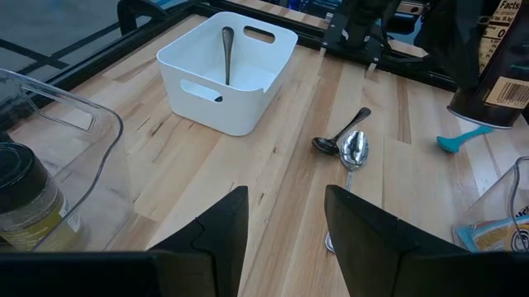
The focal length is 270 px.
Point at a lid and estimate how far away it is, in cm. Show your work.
Location: (22, 170)
Opposite edges: (23, 145), (23, 205)
Size in pixels = 205 - 145 = 60 px
Real size: about 3.9 cm
Depth = focal length * real size / size in pixels = 270 * 3.9 / 60 = 17.6 cm
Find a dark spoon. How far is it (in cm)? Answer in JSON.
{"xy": [326, 144], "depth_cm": 35.7}
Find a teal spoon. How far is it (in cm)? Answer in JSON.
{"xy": [449, 143], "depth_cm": 40.3}
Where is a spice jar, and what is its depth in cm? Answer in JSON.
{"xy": [34, 203], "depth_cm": 17.6}
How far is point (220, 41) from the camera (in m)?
0.445
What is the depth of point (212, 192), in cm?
30.0
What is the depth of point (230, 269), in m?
0.073
